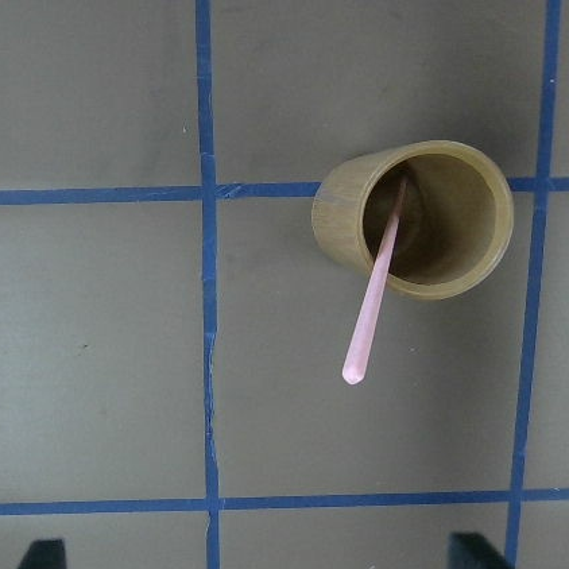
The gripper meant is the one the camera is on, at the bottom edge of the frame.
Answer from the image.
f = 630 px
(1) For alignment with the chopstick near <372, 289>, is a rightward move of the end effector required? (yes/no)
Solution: Yes.
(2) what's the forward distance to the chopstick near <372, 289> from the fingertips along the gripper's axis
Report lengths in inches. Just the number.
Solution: 6.0
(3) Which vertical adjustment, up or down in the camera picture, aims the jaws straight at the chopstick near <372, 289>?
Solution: up
